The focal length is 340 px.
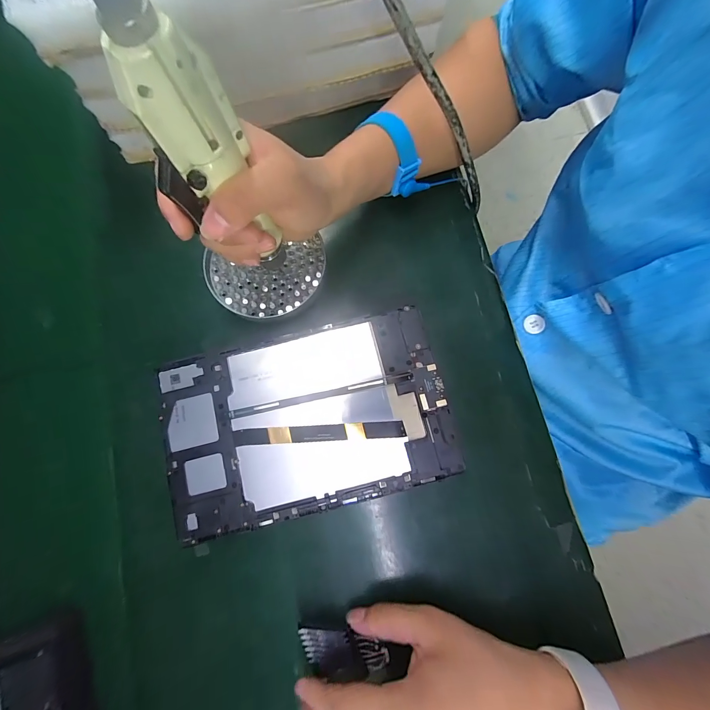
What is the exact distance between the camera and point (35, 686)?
0.26 m

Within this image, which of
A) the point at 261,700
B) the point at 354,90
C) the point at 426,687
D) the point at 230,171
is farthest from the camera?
the point at 354,90

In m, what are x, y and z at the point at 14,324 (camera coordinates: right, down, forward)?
(-0.359, -0.033, 0.354)

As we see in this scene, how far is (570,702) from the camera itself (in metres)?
0.20

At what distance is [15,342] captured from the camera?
1.127 feet

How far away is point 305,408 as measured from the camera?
0.29 m

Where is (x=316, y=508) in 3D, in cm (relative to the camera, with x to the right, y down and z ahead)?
(-3.1, 12.4, 27.2)

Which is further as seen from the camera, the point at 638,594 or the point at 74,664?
the point at 638,594

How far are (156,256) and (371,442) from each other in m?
0.28

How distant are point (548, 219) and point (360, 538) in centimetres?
37.3

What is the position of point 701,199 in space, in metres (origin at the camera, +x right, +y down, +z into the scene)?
(0.178, -0.080, 0.172)

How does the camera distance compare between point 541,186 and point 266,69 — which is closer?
point 266,69

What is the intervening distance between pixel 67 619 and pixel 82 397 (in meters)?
0.19

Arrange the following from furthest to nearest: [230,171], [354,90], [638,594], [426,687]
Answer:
[638,594] → [354,90] → [426,687] → [230,171]

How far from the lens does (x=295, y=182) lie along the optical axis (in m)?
0.20

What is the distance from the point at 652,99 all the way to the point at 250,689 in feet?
1.59

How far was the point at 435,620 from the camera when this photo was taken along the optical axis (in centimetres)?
24.6

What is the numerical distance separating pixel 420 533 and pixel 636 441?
0.22 metres

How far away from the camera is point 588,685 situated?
214 mm

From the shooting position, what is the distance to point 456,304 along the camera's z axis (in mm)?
339

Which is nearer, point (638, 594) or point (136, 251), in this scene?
point (136, 251)

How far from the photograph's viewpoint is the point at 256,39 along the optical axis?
0.29m

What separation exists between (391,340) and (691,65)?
23.1cm
